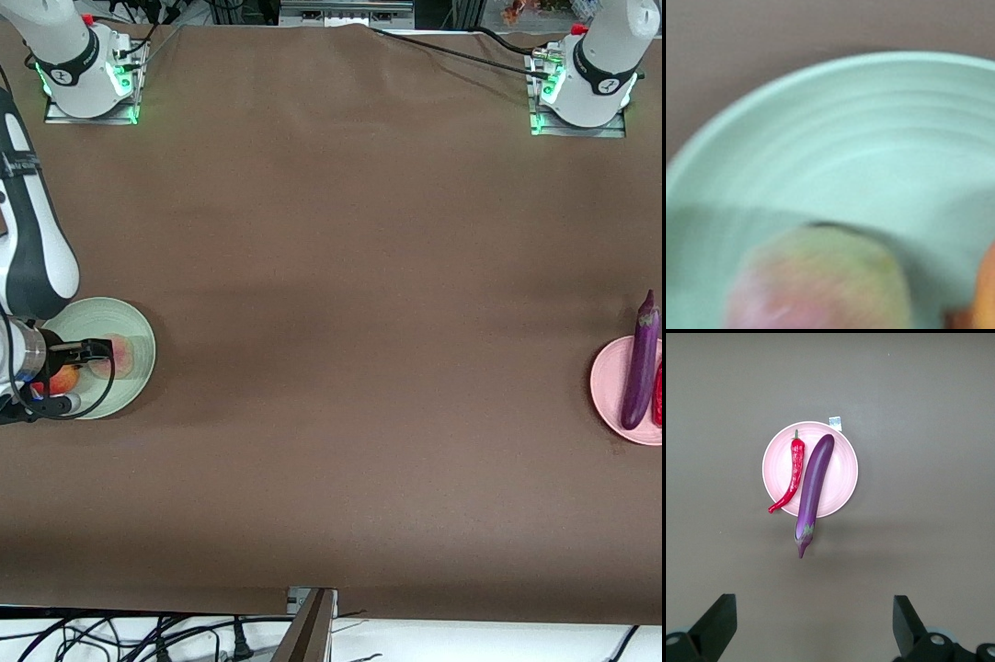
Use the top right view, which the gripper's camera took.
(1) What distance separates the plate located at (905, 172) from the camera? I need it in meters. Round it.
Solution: 0.23 m
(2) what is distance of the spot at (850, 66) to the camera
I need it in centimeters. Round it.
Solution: 22 cm
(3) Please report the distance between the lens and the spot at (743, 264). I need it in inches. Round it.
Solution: 10 in
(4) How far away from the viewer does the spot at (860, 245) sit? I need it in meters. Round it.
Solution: 0.23 m
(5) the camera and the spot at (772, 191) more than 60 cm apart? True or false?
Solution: False
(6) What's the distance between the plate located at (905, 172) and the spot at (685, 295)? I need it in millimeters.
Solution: 111 mm
